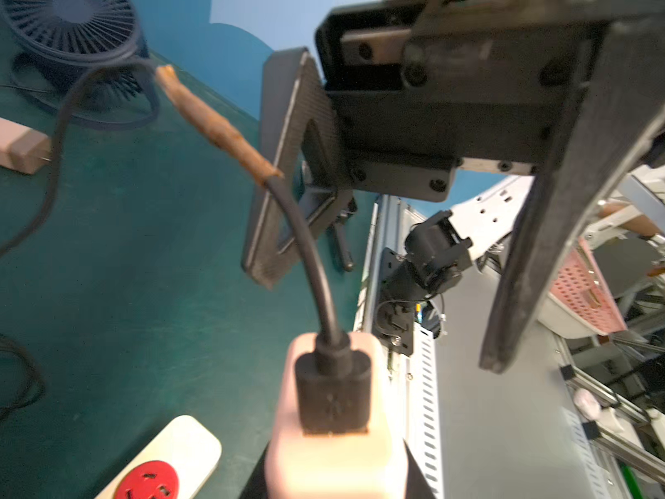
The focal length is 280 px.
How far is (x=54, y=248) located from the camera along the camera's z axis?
26.1cm

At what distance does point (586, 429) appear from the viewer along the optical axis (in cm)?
49.9

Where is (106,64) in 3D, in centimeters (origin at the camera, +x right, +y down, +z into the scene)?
(-24.5, -18.7, 32.3)

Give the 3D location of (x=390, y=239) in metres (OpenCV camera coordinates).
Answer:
(0.107, -0.015, 0.517)

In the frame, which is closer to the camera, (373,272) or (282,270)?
(282,270)

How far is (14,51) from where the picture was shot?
1.202 ft

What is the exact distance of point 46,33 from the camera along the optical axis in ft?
1.016

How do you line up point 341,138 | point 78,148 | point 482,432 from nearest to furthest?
point 341,138, point 78,148, point 482,432

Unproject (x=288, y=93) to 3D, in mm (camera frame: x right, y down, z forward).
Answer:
(-15, -51, 102)

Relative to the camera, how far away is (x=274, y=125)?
0.332 ft

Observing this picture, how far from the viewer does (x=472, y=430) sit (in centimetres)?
37.3

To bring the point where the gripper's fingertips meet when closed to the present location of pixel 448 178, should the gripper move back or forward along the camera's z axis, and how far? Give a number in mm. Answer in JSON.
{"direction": "forward", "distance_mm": 32}

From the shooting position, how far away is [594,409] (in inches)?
20.86

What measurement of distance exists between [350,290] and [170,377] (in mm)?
241

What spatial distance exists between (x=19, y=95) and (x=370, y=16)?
0.438m

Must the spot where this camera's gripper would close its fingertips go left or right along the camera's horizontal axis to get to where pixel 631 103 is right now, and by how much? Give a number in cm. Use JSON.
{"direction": "right", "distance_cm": 6.2}

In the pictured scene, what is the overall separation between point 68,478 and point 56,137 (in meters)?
0.303

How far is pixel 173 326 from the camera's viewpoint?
0.883 ft

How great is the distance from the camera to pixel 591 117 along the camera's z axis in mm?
64

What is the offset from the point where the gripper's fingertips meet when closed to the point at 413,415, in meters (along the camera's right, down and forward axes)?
(0.099, 0.140, 0.247)

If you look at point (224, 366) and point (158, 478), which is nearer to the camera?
point (158, 478)

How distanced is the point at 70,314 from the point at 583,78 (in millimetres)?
339

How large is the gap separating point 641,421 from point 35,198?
3.709 ft

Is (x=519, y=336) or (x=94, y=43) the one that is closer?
(x=519, y=336)

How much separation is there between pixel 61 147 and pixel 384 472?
0.430 m

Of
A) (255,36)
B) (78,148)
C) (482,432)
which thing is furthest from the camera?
(255,36)

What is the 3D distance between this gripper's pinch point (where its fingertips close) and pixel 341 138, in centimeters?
11.4
